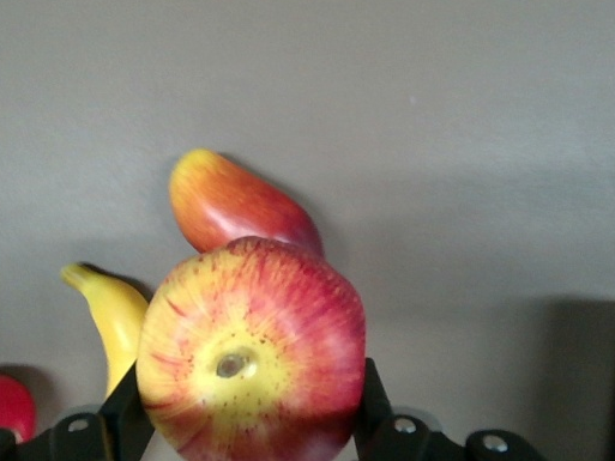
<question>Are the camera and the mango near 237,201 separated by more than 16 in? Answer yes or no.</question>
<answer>no</answer>
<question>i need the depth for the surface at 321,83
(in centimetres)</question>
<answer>33.3 cm</answer>
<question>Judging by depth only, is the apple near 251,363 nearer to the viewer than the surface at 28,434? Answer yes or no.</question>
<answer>yes</answer>
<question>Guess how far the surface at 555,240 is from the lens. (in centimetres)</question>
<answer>34.9 cm</answer>
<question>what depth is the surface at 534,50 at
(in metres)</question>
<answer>0.337 m</answer>
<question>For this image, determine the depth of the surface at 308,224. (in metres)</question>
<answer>0.299 m</answer>
